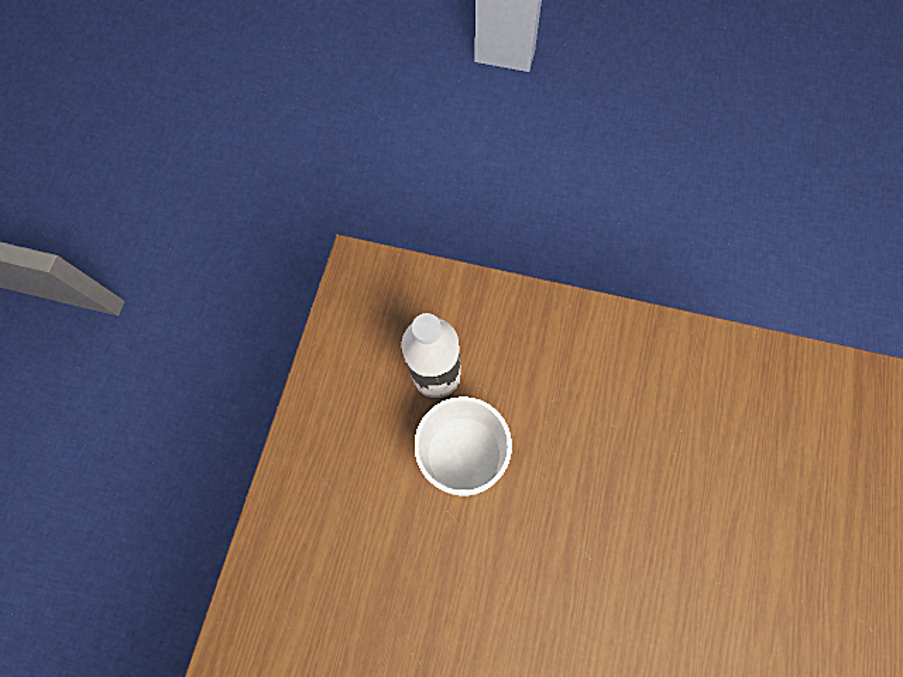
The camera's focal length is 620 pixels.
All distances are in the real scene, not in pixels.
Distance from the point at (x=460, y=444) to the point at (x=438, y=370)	0.15 m
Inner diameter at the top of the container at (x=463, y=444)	0.10 m
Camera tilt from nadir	18°
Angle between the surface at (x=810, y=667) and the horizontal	0°
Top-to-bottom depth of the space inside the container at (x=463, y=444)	0.09 m
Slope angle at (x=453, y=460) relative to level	0°
